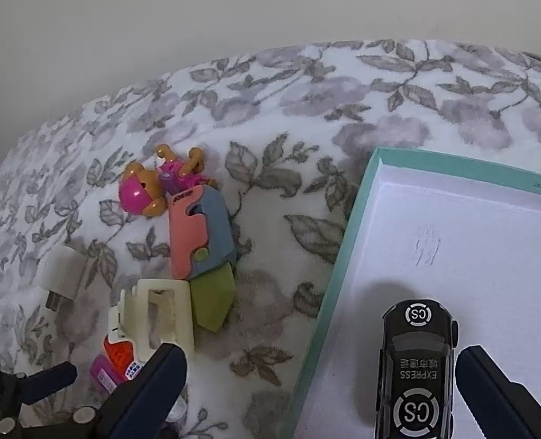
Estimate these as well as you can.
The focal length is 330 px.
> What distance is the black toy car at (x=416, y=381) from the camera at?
104 mm
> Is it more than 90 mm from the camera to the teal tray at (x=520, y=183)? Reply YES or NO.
YES
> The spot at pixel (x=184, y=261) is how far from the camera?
204 mm
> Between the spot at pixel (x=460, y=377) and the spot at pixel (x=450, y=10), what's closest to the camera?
the spot at pixel (x=460, y=377)
